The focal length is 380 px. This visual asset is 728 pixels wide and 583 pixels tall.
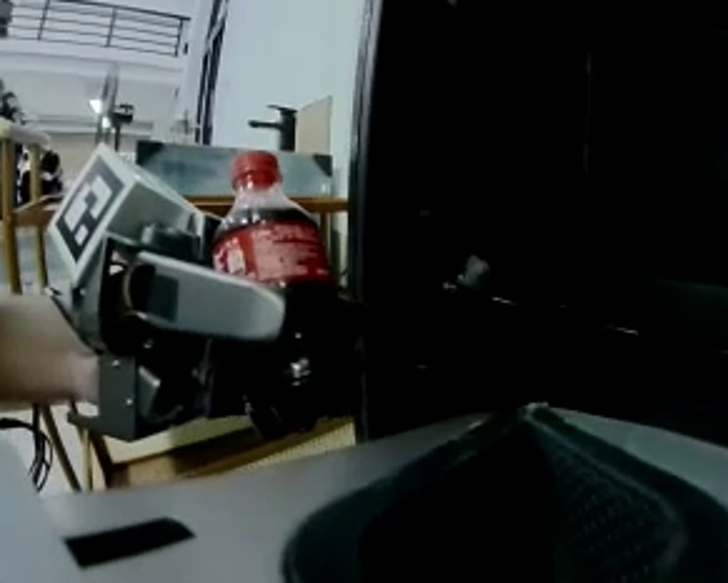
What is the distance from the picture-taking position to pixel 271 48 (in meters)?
1.712

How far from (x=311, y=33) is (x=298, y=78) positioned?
179 mm

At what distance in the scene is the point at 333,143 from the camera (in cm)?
113.3

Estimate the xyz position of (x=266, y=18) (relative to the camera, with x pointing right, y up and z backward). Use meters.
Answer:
(-0.630, 1.397, -1.816)

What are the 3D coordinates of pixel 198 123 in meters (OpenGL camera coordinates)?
(-2.573, 2.323, -5.500)

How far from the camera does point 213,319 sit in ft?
0.519

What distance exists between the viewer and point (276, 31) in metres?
1.661

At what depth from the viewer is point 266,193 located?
220 mm

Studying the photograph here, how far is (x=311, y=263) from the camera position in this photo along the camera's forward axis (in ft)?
0.676

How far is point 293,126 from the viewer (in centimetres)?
125.1

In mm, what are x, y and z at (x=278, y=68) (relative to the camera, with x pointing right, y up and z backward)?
(-442, 963, -1606)

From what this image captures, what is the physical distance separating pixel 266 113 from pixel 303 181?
3.004ft

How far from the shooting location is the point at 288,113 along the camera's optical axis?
1.231 m

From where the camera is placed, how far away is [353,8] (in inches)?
40.27
